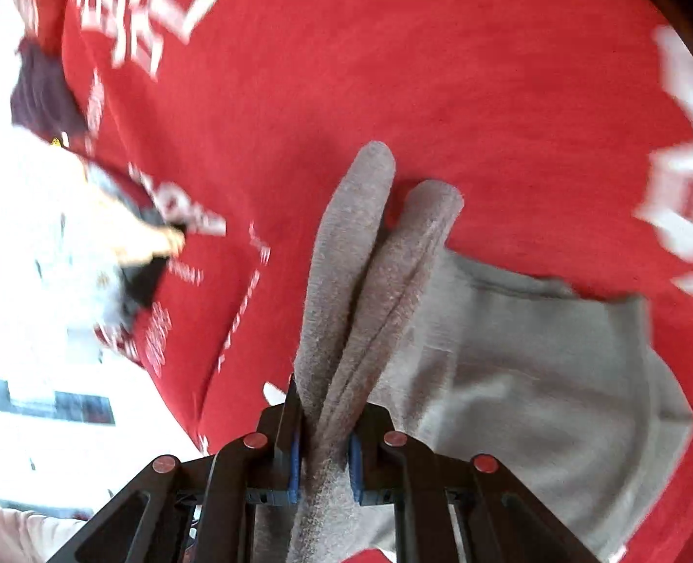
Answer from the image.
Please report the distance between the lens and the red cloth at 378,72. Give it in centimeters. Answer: 15.3 centimeters
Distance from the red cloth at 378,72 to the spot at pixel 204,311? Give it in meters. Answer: 0.591 meters
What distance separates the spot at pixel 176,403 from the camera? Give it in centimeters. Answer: 60.1 centimeters
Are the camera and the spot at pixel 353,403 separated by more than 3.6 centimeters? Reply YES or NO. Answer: YES
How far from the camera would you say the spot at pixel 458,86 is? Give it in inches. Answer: 5.4 inches
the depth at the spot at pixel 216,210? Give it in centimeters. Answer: 55.1 centimeters
